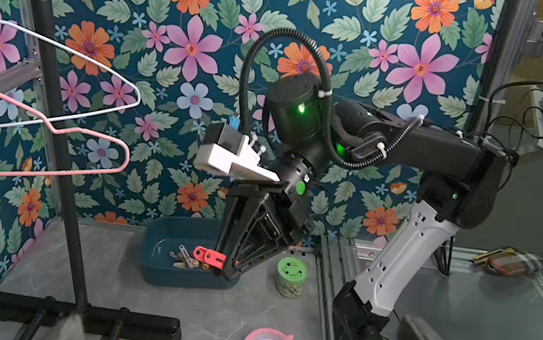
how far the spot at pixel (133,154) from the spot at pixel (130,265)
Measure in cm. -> 27.3 centimetres
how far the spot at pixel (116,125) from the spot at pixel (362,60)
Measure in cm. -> 64.3 centimetres
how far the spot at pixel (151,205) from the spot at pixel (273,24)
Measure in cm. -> 60.4 centimetres
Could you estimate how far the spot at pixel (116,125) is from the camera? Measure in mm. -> 968 millimetres
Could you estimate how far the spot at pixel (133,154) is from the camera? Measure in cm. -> 100.8 centimetres
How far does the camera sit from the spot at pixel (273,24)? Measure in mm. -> 811 millimetres
